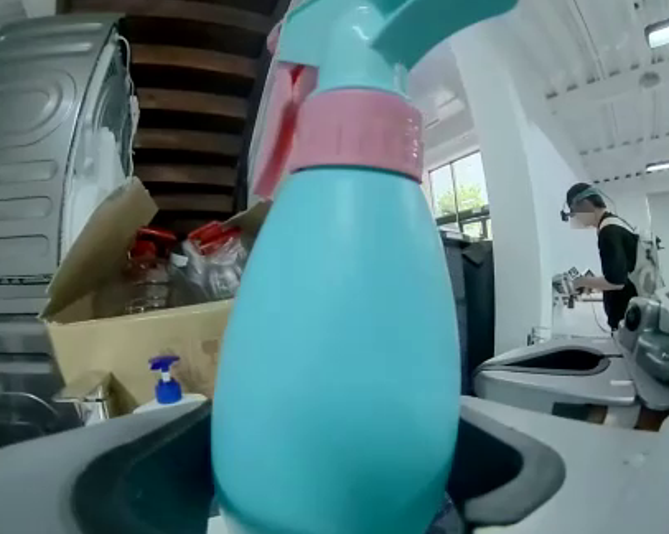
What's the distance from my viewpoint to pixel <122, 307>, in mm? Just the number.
471

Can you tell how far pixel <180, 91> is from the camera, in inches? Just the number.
49.0

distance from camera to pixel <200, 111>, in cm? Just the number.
133.1

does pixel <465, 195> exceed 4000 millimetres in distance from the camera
yes

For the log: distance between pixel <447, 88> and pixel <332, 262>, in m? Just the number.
6.475

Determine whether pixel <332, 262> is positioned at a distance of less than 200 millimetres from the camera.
yes

